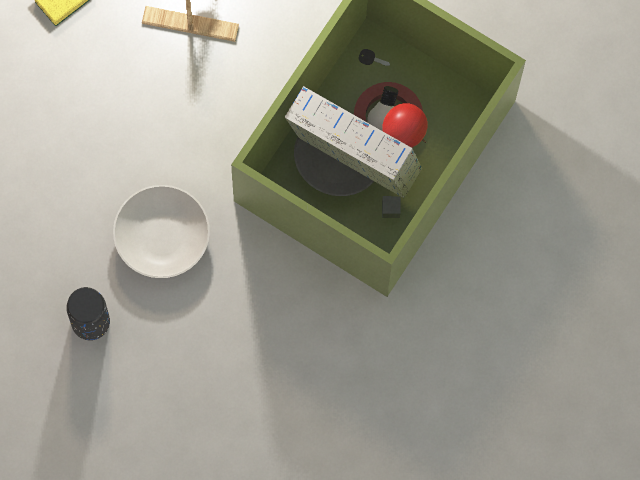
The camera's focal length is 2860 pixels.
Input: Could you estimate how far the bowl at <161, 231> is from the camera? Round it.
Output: Looks like 4.7 metres.
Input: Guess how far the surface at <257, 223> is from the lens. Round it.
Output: 4.7 metres from the camera.
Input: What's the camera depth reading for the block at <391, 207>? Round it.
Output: Roughly 4.7 metres.
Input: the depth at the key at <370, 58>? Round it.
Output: 4.8 metres from the camera.
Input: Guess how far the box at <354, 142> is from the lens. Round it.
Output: Close to 4.5 metres.
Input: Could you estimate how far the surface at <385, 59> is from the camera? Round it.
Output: I'd estimate 4.8 metres.
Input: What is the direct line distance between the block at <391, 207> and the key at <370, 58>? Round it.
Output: 0.3 metres or so.
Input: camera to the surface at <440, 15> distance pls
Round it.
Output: About 4.6 metres from the camera.
